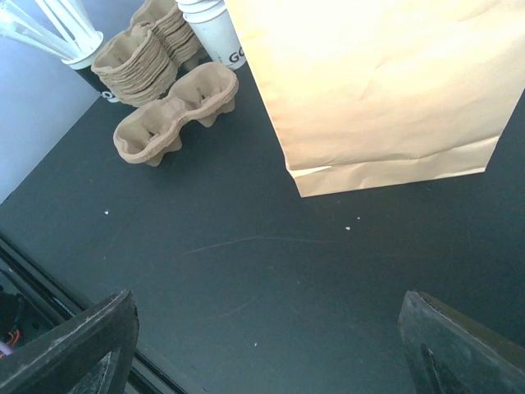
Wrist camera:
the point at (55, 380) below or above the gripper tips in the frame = below
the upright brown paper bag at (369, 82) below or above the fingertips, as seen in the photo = above
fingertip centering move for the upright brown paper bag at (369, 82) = right by 0.079 meters, up by 0.044 meters
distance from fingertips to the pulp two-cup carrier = 0.445 meters
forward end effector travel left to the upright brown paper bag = 0.193 meters
